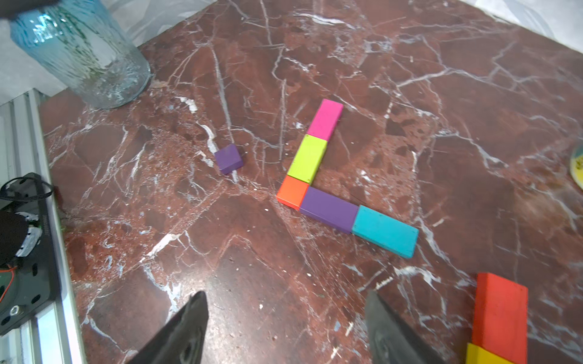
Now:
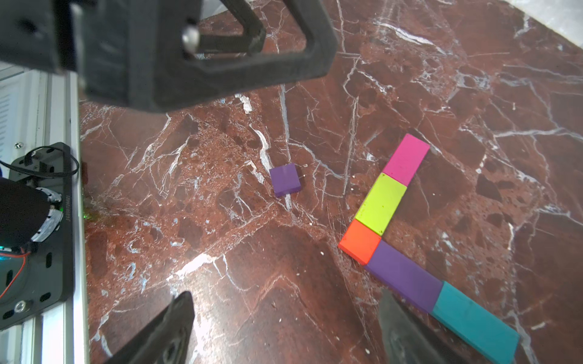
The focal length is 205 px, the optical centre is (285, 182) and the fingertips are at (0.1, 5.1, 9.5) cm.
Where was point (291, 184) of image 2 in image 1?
[232, 161]
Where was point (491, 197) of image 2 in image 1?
[397, 135]
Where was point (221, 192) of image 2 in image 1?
[178, 181]
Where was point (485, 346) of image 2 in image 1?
[396, 245]
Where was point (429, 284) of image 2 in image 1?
[348, 210]
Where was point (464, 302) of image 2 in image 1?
[376, 216]
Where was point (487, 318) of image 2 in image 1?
[394, 224]
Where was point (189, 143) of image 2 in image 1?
[146, 148]
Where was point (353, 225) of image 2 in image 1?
[286, 180]
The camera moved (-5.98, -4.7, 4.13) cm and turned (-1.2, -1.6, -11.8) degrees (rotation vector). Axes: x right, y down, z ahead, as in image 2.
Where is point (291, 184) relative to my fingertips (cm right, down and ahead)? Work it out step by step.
Same point in image 1: (232, 161)
Lens distortion: small
Corrected for the turn = (232, 161) rotated by (1.2, 1.6, 11.8) degrees = (244, 147)
Parallax in x = 244 − 291 = -47 px
Pixels from centre = 244 − 285 = -41 px
Depth = (focal length × move right − pixels from centre × move ahead) / parallax = (205 × (-5.98) − (-41) × 4.13) / (-47) = (-1225.9 − (-169.33)) / (-47) = -1056.57 / (-47) = 22.5 cm
Right of the camera = (x − centre x) × depth / focal length = (291 − 285) × 22.5 / 205 = 0.7 cm
Down from the camera = (y − centre y) × depth / focal length = (184 − 182) × 22.5 / 205 = 0.2 cm
Offset = (right, down, depth) − fingertips = (0.7, 0.2, 22.5) − (0.1, 5.1, 9.5) = (0.6, -4.9, 13.0) cm
Between the fingers? no
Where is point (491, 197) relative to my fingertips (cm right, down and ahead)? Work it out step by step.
Same point in image 1: (397, 135)
Lens distortion: small
Corrected for the turn = (397, 135) rotated by (1.2, 1.6, 11.8) degrees = (413, 155)
Parallax in x = 413 − 491 = -78 px
Pixels from centre = 413 − 285 = 128 px
Depth = (focal length × move right − pixels from centre × move ahead) / parallax = (205 × (-5.98) − 128 × 4.13) / (-78) = (-1225.9 − 528.64) / (-78) = -1754.54 / (-78) = 22.5 cm
Right of the camera ≈ 22.8 cm
Down from the camera ≈ 1.5 cm
Offset = (right, down, depth) − fingertips = (22.8, 1.5, 22.5) − (0.1, 5.1, 9.5) = (22.7, -3.6, 13.0) cm
Between the fingers? no
